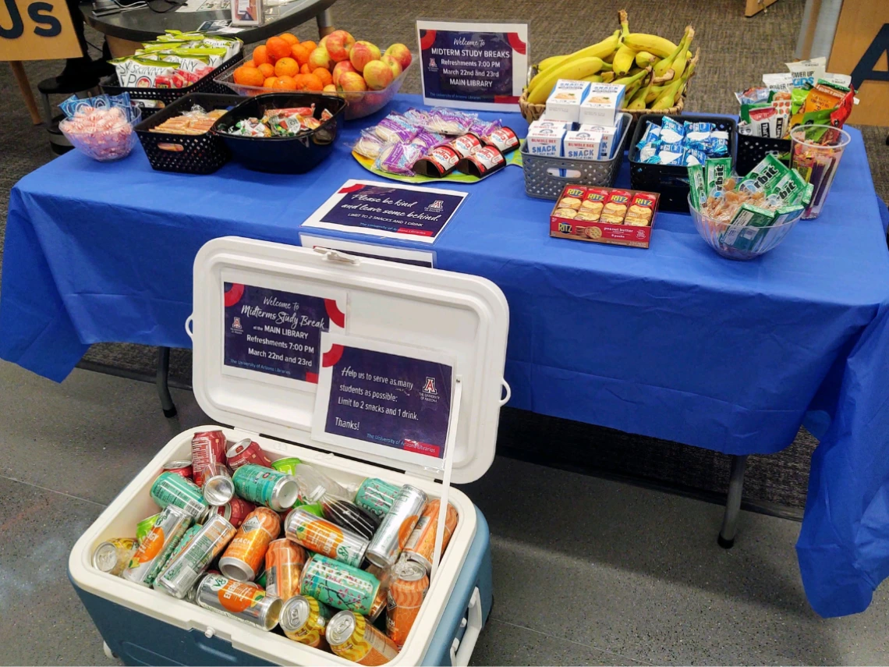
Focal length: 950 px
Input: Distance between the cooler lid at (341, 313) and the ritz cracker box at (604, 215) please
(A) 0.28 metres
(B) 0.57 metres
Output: B
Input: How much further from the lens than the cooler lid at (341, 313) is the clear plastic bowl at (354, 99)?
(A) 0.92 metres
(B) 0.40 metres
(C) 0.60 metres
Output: B
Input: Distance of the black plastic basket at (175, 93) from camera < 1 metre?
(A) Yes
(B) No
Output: B
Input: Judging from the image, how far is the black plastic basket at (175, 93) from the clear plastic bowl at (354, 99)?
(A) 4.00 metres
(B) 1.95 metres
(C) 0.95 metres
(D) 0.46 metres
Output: D
